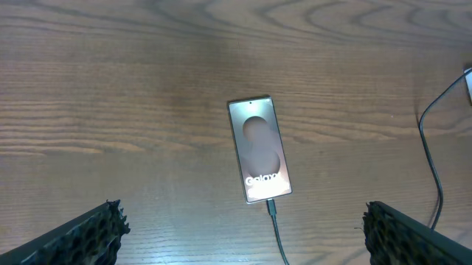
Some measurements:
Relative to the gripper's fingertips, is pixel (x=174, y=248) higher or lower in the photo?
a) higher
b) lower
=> b)
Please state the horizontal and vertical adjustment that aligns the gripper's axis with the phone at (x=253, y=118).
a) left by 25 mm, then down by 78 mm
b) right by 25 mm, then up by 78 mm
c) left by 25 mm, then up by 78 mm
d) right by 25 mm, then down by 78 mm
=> d)
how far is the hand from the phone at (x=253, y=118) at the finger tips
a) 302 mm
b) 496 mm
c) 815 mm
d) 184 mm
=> a)
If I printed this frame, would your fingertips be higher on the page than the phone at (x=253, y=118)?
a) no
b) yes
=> a)
